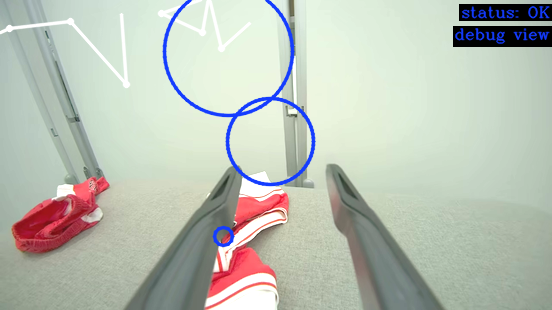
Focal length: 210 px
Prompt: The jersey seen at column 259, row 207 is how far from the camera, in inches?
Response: approx. 13.7 in

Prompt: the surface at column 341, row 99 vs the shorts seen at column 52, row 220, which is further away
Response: the surface at column 341, row 99

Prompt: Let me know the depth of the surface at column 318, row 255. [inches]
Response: approx. 11.4 in

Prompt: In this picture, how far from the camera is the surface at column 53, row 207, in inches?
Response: approx. 13.5 in

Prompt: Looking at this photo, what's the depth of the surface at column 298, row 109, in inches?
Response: approx. 27.6 in

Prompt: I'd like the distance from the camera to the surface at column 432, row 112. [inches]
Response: approx. 23.7 in

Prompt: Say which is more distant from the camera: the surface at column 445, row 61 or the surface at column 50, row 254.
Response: the surface at column 445, row 61

